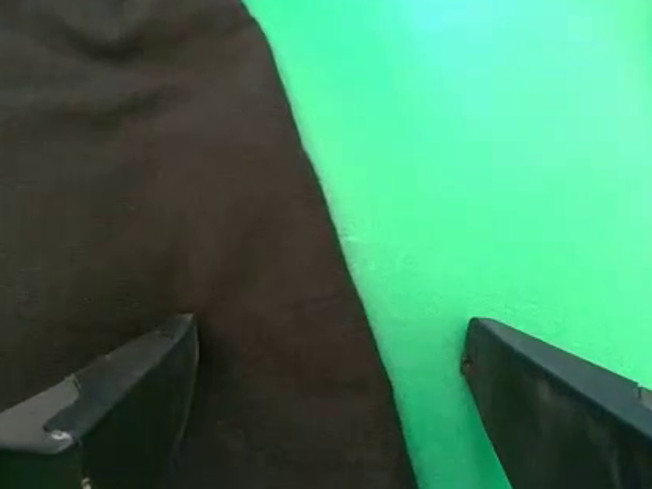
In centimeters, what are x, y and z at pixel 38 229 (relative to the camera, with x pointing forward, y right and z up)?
(11.2, -6.7, 0.4)

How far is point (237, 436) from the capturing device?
0.354ft

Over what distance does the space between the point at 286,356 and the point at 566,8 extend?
104 mm

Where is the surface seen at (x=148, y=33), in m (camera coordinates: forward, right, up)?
(0.122, -0.044, 0.053)

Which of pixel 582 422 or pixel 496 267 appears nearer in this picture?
pixel 582 422

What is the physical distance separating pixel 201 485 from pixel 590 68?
0.417ft

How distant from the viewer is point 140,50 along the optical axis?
0.402 ft

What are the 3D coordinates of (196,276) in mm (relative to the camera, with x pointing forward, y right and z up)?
(112, -29, -7)

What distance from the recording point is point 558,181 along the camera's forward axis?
0.384ft

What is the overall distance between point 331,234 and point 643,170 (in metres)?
0.068

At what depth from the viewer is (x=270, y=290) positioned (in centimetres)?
11.2

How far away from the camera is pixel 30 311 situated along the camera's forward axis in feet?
0.358

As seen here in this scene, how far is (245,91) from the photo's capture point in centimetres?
12.3

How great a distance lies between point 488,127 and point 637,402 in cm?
6.9

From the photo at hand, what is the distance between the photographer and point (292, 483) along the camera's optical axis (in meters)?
0.106

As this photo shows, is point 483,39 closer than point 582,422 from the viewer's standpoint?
No

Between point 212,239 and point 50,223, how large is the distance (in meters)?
0.038

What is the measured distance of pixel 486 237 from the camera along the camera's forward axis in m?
0.115

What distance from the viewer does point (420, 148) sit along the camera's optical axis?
0.120 meters

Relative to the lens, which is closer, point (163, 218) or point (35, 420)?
point (35, 420)

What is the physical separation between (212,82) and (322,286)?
5.7 cm
